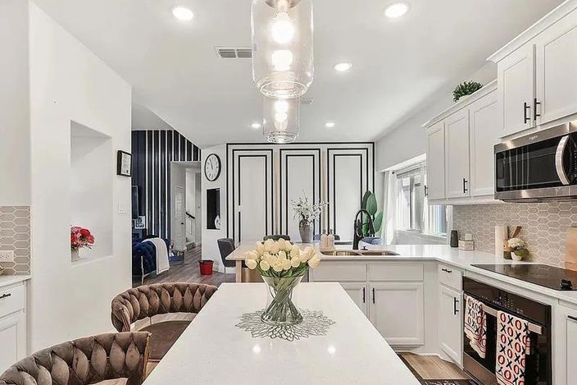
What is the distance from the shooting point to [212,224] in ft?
27.0

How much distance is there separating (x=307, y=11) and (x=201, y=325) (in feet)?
4.16

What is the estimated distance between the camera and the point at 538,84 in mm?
2412

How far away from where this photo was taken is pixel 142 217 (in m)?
9.20

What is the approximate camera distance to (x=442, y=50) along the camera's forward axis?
3419 mm

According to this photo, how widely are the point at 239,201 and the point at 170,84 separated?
13.1ft

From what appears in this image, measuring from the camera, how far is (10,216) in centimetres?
258

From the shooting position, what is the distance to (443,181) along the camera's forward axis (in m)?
3.89

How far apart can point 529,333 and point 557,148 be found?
3.25 feet

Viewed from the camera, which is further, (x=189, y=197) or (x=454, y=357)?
(x=189, y=197)

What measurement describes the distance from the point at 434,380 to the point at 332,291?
1.45 metres

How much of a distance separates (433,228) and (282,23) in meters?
4.62

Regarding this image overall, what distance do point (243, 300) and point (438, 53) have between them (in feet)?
8.98

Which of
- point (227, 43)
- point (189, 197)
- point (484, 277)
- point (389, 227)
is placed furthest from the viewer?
point (189, 197)

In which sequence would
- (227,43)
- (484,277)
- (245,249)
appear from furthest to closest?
(245,249) > (227,43) > (484,277)

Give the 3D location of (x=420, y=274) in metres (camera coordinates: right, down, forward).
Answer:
(1.16, 0.73, 3.49)

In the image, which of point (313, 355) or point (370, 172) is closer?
point (313, 355)

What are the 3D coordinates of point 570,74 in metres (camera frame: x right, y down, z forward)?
(1.47, -0.62, 2.15)

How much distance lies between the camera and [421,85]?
14.4 feet

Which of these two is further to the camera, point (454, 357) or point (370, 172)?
point (370, 172)

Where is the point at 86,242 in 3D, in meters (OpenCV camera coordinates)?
(-1.73, 0.43, 3.33)

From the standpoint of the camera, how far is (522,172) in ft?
8.26

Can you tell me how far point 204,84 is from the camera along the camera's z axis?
4253 millimetres
